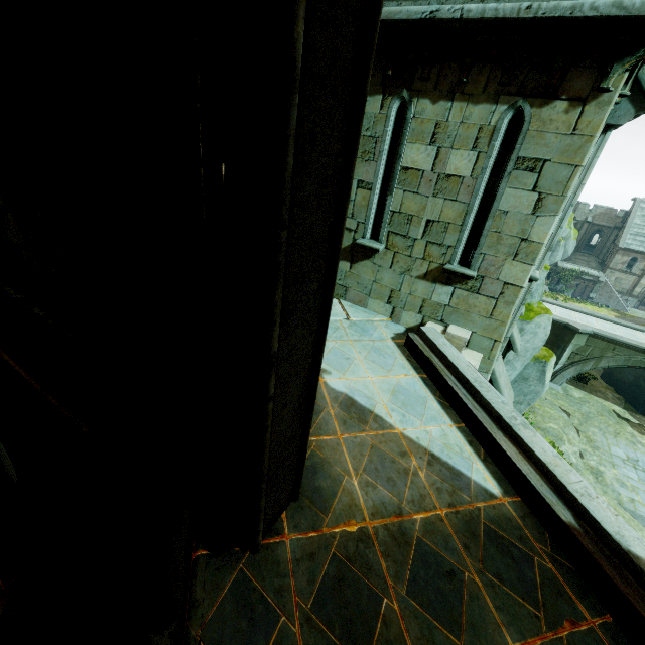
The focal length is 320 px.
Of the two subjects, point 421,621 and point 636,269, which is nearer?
point 421,621

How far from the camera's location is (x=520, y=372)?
14.8 metres

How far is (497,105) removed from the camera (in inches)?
167

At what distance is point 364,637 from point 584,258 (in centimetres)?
6175

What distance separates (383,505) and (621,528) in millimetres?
1933

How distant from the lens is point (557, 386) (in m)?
23.7

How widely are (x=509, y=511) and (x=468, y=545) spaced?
64 centimetres

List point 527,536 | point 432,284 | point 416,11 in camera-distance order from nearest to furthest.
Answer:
point 527,536
point 416,11
point 432,284

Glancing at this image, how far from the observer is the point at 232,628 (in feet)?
6.81

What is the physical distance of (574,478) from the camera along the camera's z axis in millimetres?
3049

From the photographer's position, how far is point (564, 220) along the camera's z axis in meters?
5.58

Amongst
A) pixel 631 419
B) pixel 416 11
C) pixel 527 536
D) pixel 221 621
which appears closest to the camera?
pixel 221 621

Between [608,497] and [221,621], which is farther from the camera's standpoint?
[608,497]

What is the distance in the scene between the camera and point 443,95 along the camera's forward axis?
449cm

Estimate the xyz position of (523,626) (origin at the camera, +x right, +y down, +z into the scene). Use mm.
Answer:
(1431, 2162, 2295)

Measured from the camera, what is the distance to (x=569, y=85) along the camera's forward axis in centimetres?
382

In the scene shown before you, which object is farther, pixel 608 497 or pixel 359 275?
pixel 608 497

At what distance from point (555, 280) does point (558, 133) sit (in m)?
52.6

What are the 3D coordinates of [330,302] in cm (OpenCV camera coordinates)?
(4, -12, 189)

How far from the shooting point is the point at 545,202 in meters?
4.32

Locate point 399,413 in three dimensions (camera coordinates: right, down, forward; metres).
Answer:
(0.95, 1.13, 3.98)

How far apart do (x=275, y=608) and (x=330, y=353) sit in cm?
312

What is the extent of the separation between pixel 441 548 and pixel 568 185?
4482 mm
